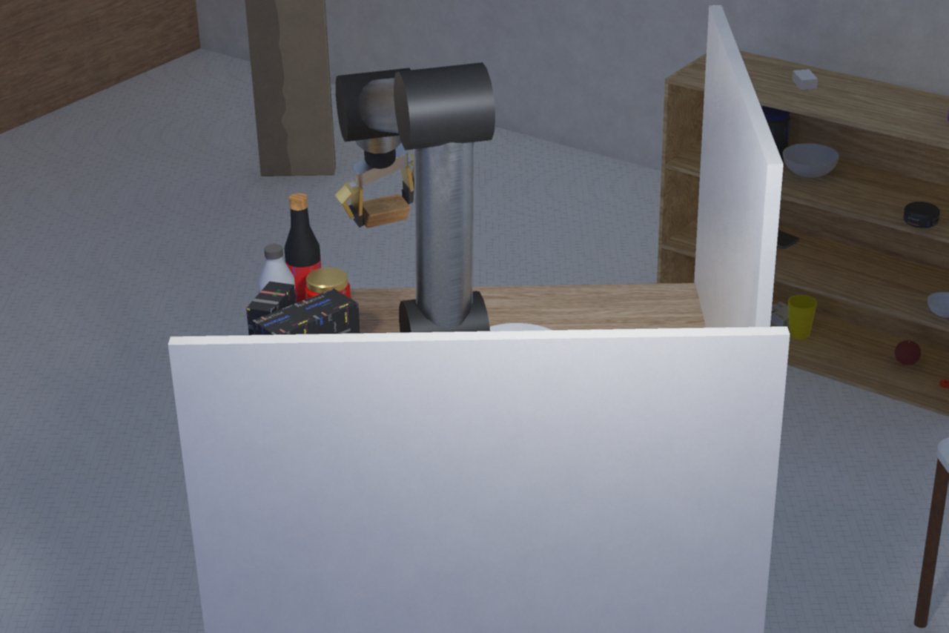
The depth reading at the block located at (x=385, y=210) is 2.84 metres.
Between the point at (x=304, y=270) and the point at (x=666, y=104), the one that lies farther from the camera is the point at (x=666, y=104).
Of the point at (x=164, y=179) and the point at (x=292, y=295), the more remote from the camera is the point at (x=164, y=179).
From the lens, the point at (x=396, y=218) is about 2.86 metres away.
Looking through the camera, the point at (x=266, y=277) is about 2.69 metres away.
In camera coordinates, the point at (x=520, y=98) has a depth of 5.77 metres.
